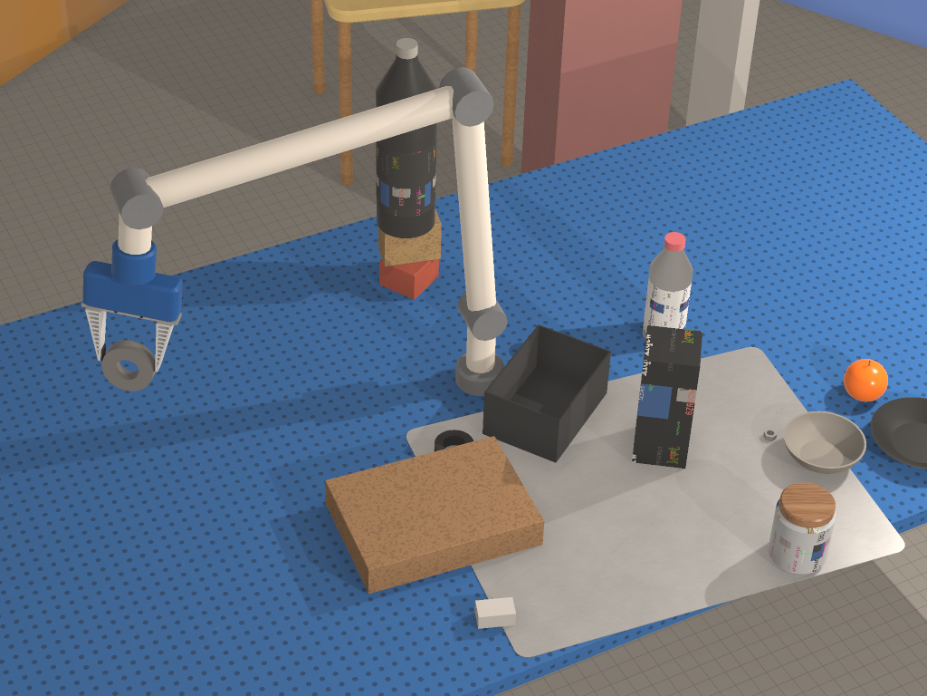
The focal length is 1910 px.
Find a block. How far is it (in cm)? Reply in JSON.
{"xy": [495, 613], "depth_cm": 242.8}
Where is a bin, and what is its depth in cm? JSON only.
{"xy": [546, 392], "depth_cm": 277.0}
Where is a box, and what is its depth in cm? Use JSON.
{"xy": [667, 396], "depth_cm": 258.0}
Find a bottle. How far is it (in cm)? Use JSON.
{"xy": [669, 285], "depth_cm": 277.9}
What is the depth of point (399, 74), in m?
2.69
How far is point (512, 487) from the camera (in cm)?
256.2
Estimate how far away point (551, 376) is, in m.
2.80
